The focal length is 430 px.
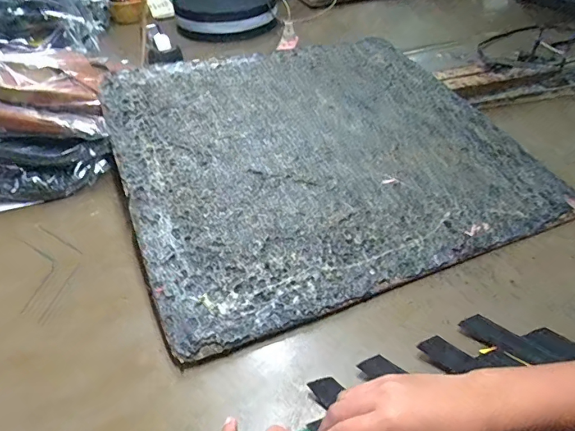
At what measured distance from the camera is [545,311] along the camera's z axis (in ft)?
1.606

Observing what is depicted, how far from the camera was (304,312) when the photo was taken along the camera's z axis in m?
0.480

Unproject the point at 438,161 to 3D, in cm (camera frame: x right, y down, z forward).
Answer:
(22.3, -7.9, 64.6)

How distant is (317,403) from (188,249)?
0.227 metres

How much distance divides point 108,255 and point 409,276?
38.9 cm

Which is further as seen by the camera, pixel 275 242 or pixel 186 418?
pixel 275 242

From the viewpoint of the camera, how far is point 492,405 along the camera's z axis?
1.075 feet

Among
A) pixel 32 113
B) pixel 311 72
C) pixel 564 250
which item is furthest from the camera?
pixel 311 72

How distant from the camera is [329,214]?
1.859 feet

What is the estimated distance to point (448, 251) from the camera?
21.23 inches

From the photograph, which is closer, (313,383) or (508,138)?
(313,383)

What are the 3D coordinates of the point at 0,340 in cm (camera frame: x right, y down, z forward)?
(-31.9, 13.9, 47.6)

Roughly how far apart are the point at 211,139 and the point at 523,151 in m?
0.470

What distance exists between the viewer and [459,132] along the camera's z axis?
0.688 meters

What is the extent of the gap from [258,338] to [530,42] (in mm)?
841

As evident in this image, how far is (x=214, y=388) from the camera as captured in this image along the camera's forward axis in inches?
17.04

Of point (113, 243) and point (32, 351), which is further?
point (113, 243)

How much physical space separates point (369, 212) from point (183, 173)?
0.259m

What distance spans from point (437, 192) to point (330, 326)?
25.4 cm

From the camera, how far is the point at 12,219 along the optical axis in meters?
0.642

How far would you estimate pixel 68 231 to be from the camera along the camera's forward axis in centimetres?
62.1

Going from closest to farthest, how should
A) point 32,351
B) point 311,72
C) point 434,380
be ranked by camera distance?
point 434,380
point 32,351
point 311,72

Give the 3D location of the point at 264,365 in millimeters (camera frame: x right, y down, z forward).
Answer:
(-24, 154, 447)
